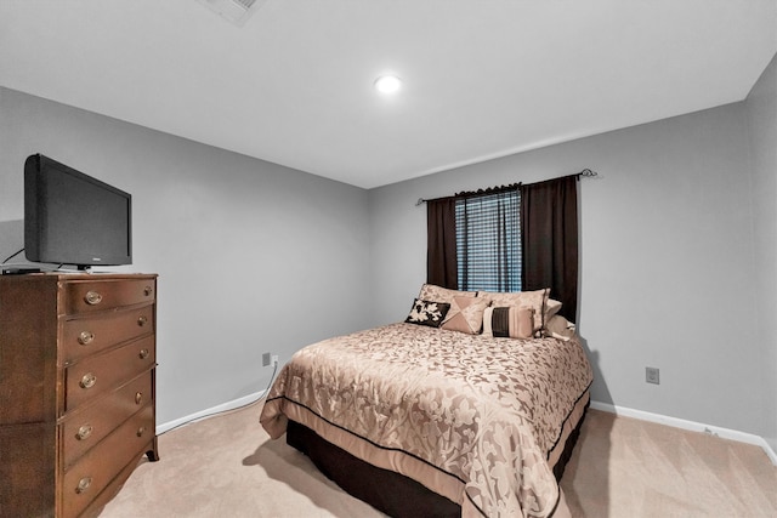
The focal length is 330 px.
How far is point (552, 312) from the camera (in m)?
2.771
